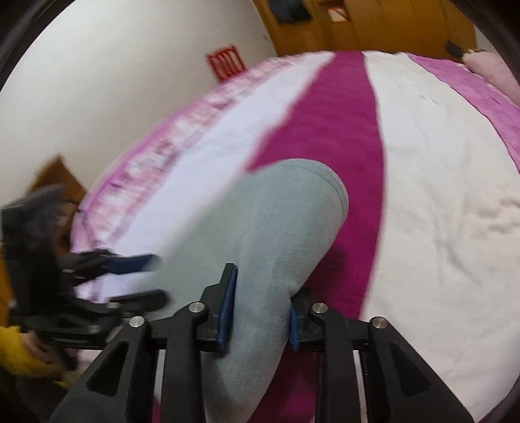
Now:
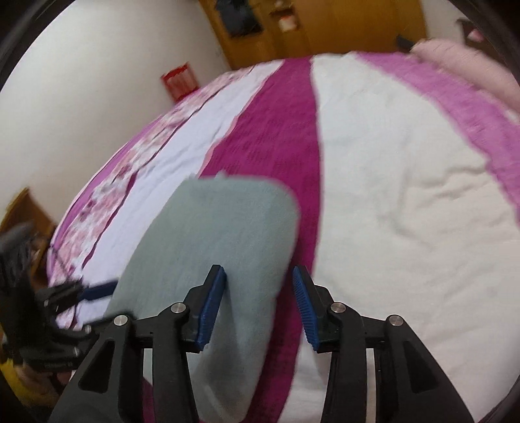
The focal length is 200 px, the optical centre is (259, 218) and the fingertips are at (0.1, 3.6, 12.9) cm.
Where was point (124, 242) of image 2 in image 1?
[159, 221]
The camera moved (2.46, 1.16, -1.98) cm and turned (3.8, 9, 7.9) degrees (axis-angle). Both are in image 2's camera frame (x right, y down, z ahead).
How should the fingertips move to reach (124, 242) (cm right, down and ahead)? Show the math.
Match in image 1: (159, 221)
Lens distortion: too large to triangulate
Estimated depth ≈ 26.0 cm
Right of the camera ≈ -21.3 cm
Down from the camera ≈ 3.9 cm
From the fingertips = (right, down, depth) − fingertips = (-21.3, 3.9, 26.0) − (0.1, 3.6, 12.9) = (-21.4, 0.3, 13.1) cm
Would closing now pinch that exact spot? no
